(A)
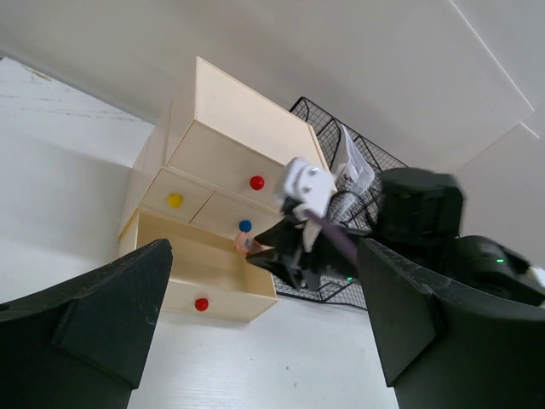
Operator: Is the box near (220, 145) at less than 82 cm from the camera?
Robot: yes
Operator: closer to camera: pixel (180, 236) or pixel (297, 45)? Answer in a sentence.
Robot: In the comparison between pixel (180, 236) and pixel (297, 45), the closer to the camera is pixel (180, 236).
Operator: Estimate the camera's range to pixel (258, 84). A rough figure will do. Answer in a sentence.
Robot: The depth of pixel (258, 84) is 72 cm.
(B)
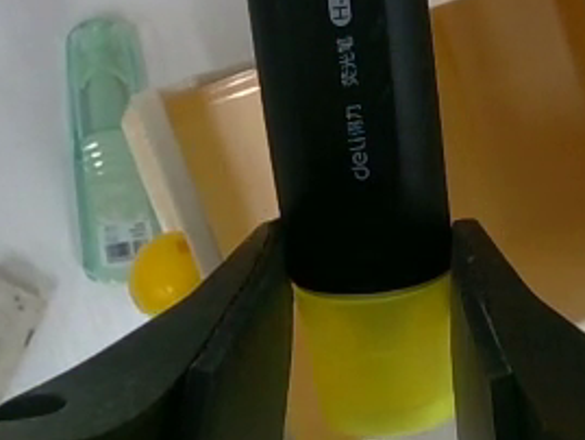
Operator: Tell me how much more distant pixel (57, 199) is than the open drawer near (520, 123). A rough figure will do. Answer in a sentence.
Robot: The offset in depth of pixel (57, 199) relative to the open drawer near (520, 123) is 12 cm.
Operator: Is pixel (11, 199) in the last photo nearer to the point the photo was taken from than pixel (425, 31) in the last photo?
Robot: no
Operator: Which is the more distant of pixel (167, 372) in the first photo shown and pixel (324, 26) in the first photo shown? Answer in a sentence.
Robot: Checking pixel (167, 372) in the first photo shown against pixel (324, 26) in the first photo shown, the farther from the camera turns out to be pixel (324, 26) in the first photo shown.
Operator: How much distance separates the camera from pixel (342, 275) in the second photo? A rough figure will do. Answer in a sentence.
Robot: The camera sees pixel (342, 275) in the second photo at a depth of 14 cm.
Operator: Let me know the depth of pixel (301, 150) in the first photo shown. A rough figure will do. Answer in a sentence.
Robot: From the lens, pixel (301, 150) in the first photo shown is about 50 cm away.
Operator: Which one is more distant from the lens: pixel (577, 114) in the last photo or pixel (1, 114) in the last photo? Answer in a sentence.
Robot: Seen from the camera, of pixel (577, 114) in the last photo and pixel (1, 114) in the last photo the further one is pixel (1, 114) in the last photo.
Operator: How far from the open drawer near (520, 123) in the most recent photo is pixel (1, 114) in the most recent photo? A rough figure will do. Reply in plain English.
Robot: Straight-line distance, pixel (1, 114) in the most recent photo to the open drawer near (520, 123) in the most recent photo: 18 cm.
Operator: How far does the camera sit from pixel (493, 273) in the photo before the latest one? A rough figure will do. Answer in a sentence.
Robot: Judging by eye, pixel (493, 273) in the photo before the latest one is 27 cm from the camera.
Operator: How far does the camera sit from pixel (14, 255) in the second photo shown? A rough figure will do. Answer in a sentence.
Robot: The depth of pixel (14, 255) in the second photo shown is 29 cm.
